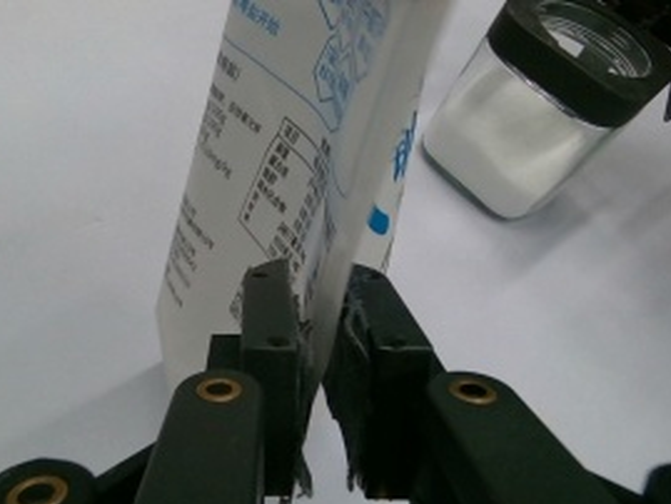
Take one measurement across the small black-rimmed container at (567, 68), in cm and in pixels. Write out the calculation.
Actual span ≈ 6.9 cm
Edge pixels: (485, 40), (594, 149)
Span in the image = √((594 − 485)² + (149 − 40)²) = 154 px
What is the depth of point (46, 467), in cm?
6.2
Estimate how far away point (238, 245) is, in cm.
12.6
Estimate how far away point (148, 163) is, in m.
0.24
